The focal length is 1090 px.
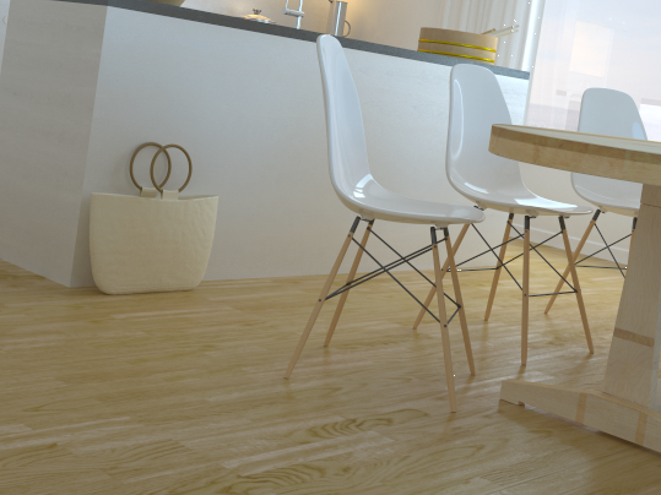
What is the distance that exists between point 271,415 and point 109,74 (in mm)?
1444

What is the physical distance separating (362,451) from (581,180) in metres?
2.07

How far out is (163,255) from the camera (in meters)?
3.62

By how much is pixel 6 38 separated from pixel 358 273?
5.46 ft

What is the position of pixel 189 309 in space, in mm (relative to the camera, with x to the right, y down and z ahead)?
(-442, 190, 3488)

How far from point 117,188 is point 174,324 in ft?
1.92

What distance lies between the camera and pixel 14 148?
380 centimetres

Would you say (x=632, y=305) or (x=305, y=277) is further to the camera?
(x=305, y=277)

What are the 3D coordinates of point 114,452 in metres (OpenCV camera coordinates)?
(-0.42, 0.40, 2.20)

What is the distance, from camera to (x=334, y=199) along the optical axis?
4.35 meters

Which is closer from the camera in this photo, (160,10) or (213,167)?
(160,10)

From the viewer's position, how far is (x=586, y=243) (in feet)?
20.0

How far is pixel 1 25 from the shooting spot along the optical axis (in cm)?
512

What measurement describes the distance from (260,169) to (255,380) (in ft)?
4.50

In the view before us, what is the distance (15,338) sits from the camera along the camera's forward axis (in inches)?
114

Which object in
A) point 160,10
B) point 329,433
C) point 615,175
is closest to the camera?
point 615,175

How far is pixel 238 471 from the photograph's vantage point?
2193 mm

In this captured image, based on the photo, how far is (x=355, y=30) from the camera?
24.0 feet

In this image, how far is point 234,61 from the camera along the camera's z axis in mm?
3839

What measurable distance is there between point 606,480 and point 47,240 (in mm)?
2044

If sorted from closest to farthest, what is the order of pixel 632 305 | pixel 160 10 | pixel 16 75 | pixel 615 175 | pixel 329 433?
pixel 615 175 → pixel 329 433 → pixel 632 305 → pixel 160 10 → pixel 16 75

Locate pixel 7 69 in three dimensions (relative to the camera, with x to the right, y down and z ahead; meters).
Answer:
(-1.14, -0.63, 3.84)

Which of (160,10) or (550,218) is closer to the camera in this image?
(160,10)
